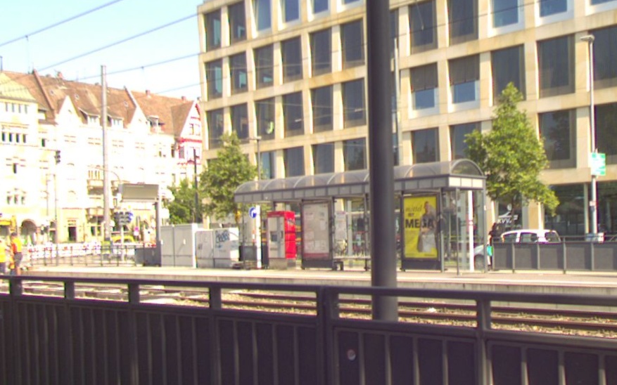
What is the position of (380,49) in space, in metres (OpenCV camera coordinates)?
(0.30, -0.56, 2.90)

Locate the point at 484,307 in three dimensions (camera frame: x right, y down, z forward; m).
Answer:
(3.38, 2.14, 13.18)

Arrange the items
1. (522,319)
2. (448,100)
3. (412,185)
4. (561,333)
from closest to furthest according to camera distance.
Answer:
(561,333) → (522,319) → (412,185) → (448,100)

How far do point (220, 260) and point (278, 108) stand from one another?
25426mm

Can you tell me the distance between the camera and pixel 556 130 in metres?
36.5

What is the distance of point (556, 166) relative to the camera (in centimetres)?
3626

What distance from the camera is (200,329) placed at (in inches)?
329

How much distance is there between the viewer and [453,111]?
133ft

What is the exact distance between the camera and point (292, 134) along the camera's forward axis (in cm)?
4946

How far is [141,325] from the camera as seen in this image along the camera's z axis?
908 centimetres

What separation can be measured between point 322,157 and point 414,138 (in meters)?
7.38

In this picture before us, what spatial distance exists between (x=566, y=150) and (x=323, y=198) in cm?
2035

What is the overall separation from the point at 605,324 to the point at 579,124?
26.1m

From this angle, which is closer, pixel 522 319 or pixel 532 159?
pixel 522 319

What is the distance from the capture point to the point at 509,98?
31301 mm

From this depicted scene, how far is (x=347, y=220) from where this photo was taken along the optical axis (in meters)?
22.2

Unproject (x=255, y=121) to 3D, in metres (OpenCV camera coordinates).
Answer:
(-3.83, -5.03, 51.98)

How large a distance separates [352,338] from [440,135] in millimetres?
34874

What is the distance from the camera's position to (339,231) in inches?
883

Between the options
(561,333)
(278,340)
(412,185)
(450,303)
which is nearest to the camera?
(278,340)

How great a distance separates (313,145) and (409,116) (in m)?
7.74

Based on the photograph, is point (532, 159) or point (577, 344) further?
point (532, 159)

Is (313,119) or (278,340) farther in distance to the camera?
(313,119)
